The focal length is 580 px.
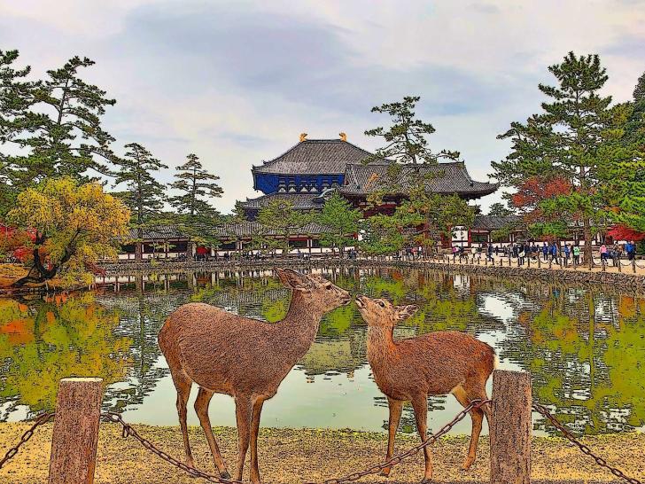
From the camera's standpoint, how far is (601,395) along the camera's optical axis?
30.4 feet

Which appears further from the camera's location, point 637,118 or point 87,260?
point 637,118

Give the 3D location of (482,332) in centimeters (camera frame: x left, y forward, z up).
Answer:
(-424, 1546, -241)

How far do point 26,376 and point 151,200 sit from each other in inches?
1600

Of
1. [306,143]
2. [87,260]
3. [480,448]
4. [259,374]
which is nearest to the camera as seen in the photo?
[259,374]

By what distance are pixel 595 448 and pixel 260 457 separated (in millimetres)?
3675

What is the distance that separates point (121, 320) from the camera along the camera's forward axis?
63.5 ft

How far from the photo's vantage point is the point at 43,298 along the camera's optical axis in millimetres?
26941

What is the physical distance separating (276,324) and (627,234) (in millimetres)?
30803

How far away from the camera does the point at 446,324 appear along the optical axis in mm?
17079

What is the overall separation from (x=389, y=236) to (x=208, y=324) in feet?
135

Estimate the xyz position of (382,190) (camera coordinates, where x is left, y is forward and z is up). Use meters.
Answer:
(-4.91, 47.90, 4.26)

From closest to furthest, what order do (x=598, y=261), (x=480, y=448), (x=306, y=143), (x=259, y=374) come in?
(x=259, y=374)
(x=480, y=448)
(x=598, y=261)
(x=306, y=143)

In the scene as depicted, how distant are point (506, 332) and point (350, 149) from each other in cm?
6352

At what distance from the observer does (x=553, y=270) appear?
103ft

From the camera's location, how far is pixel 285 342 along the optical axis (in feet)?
18.6

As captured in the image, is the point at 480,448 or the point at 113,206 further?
the point at 113,206

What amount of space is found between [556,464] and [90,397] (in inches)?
181

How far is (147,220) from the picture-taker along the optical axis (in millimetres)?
49588

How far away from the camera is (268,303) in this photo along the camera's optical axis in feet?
76.8

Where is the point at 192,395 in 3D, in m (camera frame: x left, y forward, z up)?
(2.42, 10.86, -2.87)

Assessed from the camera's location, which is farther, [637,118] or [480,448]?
[637,118]

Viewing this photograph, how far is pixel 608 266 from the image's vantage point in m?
31.4
